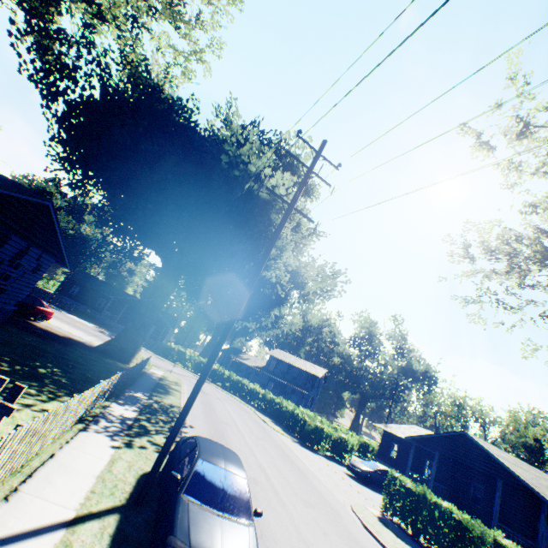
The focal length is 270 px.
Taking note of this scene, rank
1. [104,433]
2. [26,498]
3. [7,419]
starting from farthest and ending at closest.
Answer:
[104,433] → [7,419] → [26,498]

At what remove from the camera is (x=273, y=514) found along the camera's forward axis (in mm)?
9070

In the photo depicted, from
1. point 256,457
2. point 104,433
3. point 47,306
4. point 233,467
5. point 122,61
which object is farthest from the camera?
point 47,306

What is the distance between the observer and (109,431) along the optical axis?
893 centimetres

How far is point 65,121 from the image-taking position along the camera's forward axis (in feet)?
49.2

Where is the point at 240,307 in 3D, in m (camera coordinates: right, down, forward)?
(-0.96, 0.96, 7.77)

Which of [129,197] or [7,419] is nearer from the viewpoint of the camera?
[7,419]

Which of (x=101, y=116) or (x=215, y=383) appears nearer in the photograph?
(x=101, y=116)

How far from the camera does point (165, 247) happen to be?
797 inches

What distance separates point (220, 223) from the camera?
19.9m

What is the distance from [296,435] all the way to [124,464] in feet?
80.1

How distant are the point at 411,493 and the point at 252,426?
11.4 m

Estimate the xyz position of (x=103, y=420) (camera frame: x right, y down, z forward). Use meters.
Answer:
(-5.94, 5.10, 9.52)

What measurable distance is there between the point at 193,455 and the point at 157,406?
917 cm

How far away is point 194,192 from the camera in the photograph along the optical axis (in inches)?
736

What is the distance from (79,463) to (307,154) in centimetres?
3022

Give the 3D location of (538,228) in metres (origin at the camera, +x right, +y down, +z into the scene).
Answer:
(12.28, -2.13, 12.73)

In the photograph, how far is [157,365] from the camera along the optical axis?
29.8 metres

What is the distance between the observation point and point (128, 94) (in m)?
17.6

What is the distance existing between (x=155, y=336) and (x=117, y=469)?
44.3 metres

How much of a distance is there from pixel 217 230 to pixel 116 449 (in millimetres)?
14902

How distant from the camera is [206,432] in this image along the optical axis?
14.3 m

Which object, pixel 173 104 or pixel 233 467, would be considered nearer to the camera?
pixel 233 467
